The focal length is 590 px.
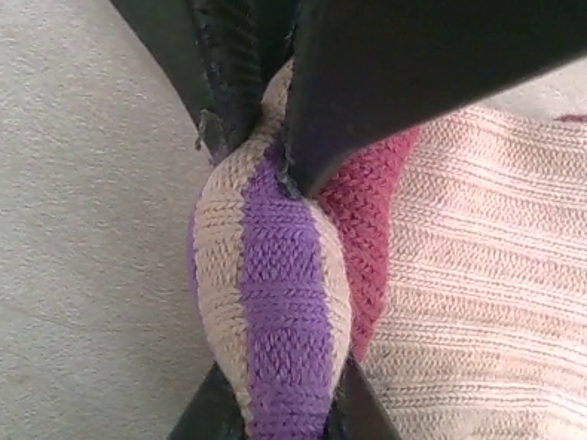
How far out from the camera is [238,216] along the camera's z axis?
0.262 ft

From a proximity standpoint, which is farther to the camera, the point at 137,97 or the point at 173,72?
the point at 137,97

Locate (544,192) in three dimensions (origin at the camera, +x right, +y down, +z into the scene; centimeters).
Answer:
(5.4, -0.6, 12.8)

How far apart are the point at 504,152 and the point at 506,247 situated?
0.02m

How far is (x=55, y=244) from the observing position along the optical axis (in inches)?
3.75

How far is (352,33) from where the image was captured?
0.04 meters

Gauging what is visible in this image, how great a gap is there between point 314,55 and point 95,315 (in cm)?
6.5

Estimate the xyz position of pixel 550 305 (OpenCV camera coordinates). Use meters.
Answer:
(0.055, 0.018, 0.128)

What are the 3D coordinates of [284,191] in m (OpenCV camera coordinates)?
(-0.001, -0.004, 0.082)

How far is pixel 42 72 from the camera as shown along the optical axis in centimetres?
10.0

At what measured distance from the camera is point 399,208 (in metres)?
0.11

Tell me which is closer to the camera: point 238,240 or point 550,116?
point 238,240

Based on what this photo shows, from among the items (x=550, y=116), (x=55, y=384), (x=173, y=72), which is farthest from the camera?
(x=550, y=116)

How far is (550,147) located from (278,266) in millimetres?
80

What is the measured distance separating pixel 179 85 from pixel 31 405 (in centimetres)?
5.5

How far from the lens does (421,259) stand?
114mm

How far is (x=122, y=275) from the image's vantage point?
0.10 metres

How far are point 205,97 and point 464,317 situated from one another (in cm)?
7.3

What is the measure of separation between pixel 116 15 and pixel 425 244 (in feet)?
0.24

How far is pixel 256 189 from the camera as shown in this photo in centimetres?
8.1

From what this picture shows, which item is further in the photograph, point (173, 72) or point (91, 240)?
point (91, 240)

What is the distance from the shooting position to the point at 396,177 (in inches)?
4.12

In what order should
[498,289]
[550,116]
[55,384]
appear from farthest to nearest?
[550,116] > [498,289] > [55,384]
